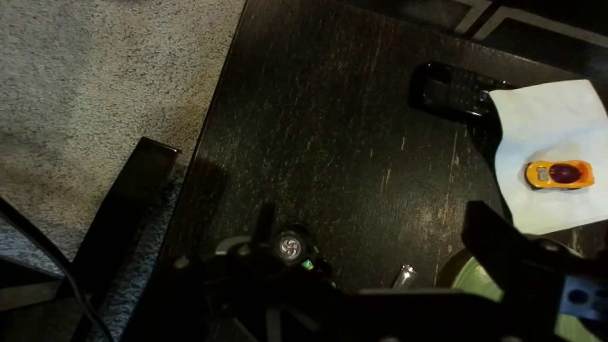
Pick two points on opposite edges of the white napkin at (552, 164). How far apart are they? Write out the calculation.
Physical size ≈ 16.1 cm
Opposite edges: (546, 84), (558, 230)
Size in pixels = √((558 − 546)² + (230 − 84)²) = 146 px
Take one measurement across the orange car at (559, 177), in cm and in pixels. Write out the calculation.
Physical size ≈ 2.7 cm
Opposite edges: (559, 162), (559, 188)
Size in pixels = 188 − 162 = 26 px
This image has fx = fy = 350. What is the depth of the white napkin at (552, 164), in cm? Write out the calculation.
Distance = focal length × physical size / size in pixels = 350 × 16.1 / 146 = 38.6 cm
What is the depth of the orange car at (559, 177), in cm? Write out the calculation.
Distance = focal length × physical size / size in pixels = 350 × 2.7 / 26 = 36.3 cm
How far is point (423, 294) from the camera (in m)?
0.10
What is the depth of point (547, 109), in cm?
38.3
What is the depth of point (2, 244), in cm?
66.2
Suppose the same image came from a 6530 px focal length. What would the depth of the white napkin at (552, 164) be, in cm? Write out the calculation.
Distance = focal length × physical size / size in pixels = 6530 × 16.1 / 146 = 720.1 cm
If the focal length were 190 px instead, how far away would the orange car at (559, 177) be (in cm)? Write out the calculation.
Distance = focal length × physical size / size in pixels = 190 × 2.7 / 26 = 19.7 cm
